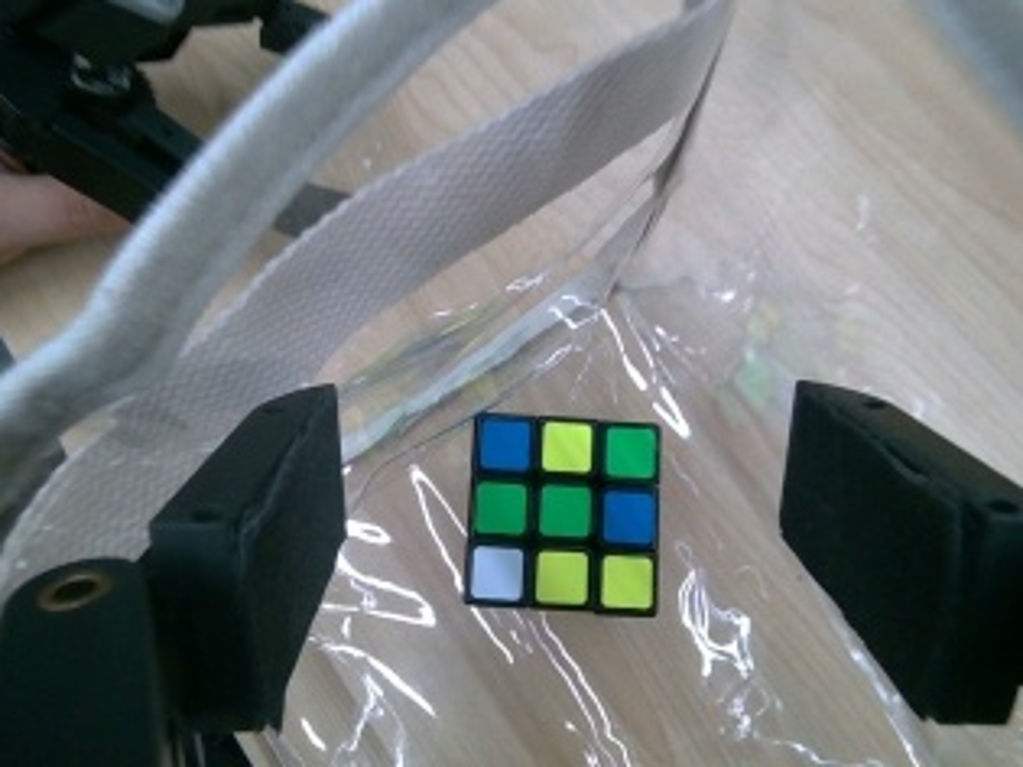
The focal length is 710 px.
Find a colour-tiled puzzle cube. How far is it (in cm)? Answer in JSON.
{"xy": [563, 469], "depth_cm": 20.8}
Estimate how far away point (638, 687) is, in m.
0.250
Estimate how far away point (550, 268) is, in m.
0.282
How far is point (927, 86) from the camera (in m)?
0.290
